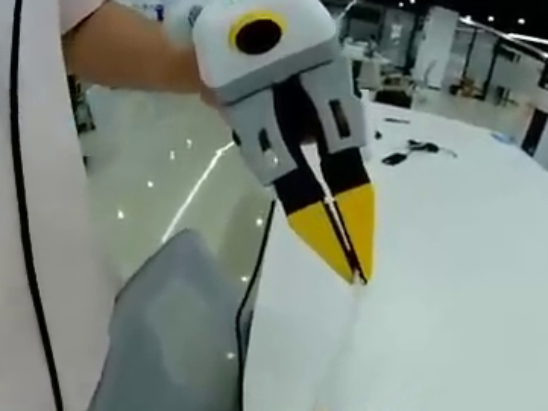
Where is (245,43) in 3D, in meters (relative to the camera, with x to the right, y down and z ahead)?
(-0.019, -0.085, 0.152)

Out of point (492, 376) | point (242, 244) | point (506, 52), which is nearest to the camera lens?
point (492, 376)

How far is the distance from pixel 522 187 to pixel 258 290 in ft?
3.33

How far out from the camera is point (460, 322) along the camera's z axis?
1.385 ft

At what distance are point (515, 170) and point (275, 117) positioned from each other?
1283 millimetres

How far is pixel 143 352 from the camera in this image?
27.7 cm

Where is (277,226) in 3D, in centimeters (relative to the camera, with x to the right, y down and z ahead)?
(0.6, 4.2, 62.8)

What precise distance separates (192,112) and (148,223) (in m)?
2.58

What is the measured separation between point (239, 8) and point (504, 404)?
51.5 cm

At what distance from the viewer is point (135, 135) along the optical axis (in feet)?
12.07

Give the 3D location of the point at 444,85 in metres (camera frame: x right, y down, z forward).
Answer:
(3.214, -2.570, 5.497)

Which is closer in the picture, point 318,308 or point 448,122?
point 318,308

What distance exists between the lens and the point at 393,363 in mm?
369

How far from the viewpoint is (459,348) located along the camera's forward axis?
0.38m

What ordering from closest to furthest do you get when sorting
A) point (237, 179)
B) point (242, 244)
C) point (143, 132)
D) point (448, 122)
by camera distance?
point (448, 122)
point (242, 244)
point (237, 179)
point (143, 132)

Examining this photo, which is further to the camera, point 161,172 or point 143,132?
point 143,132

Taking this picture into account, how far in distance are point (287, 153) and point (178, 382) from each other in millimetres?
267

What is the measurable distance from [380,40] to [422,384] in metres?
6.55

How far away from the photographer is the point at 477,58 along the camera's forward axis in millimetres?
4945

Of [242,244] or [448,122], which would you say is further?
[242,244]

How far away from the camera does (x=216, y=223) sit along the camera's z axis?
7.586 feet

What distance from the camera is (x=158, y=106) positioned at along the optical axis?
15.245 ft

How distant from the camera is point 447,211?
70.5cm
